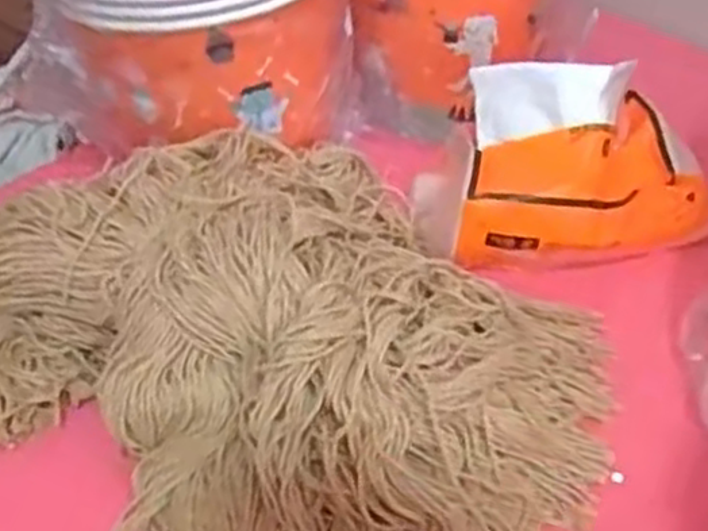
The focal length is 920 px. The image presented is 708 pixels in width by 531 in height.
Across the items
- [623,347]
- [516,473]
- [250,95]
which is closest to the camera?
[516,473]

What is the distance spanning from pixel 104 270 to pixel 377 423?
14.9 cm

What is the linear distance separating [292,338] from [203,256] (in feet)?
0.201

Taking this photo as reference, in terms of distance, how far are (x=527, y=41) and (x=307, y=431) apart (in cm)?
33.1

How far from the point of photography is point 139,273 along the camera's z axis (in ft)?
1.371

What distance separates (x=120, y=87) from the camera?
51.5 cm

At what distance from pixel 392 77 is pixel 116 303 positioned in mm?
266

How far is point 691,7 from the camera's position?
0.778 metres

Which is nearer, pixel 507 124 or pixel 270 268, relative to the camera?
pixel 270 268

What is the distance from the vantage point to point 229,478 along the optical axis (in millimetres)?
390

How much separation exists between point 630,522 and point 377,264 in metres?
0.160

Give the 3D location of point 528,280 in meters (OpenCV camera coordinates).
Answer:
(0.095, 0.008, 0.500)

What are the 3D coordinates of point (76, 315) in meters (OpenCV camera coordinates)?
(-0.133, 0.024, 0.441)

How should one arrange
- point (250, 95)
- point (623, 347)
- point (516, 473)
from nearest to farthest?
point (516, 473) → point (623, 347) → point (250, 95)

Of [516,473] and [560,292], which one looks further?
[560,292]

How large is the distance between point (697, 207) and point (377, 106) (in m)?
0.225

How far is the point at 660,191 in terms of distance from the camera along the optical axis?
1.626ft

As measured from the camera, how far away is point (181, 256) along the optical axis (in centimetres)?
40.7

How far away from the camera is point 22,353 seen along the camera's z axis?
459 millimetres

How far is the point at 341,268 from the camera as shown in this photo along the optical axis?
41.2cm

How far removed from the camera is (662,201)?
0.494 metres

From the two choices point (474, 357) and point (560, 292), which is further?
point (560, 292)

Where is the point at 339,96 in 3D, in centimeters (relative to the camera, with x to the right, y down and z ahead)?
(-0.9, -10.4, 58.0)
